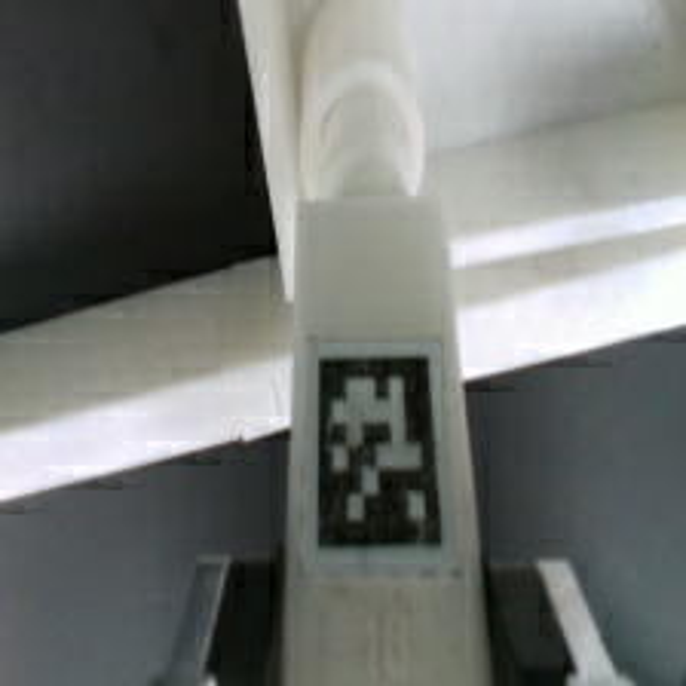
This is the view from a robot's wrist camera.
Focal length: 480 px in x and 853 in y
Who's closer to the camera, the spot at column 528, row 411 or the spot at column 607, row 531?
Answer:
The spot at column 528, row 411
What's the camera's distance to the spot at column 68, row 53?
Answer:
0.143 m
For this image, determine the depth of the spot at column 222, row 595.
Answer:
0.076 m
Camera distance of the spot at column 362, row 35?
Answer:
0.106 m
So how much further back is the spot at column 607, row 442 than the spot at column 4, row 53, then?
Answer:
0.095 m
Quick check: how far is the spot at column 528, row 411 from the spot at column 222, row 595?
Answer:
0.179 m
